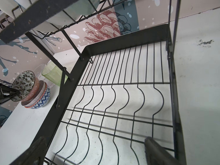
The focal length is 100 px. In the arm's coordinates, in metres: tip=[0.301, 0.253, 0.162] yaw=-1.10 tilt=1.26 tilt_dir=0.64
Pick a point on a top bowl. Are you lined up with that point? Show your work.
Top bowl: pixel (24, 85)
Where the gripper would land if it went straight down: (129, 162)
Gap right in the image ~ -0.332 m
Gap up in the image ~ 0.241 m
Image right, in the arm's axes = (cos(yaw), sin(yaw)) = (cos(-1.10), sin(-1.10)) = (0.454, -0.891)
Image up, in the arm's axes = (-sin(yaw), cos(yaw)) = (0.891, 0.454)
Move = gap right * image right + gap up * image up = -0.332 * (0.454, -0.891) + 0.241 * (0.891, 0.454) = (0.064, 0.405) m
Goal = tip + move = (0.301, 0.253) + (0.064, 0.405) = (0.365, 0.658) m
Length of the move = sqrt(0.064**2 + 0.405**2) = 0.410 m
Lined up (within 0.02 m)? 0.410 >= 0.02, so no
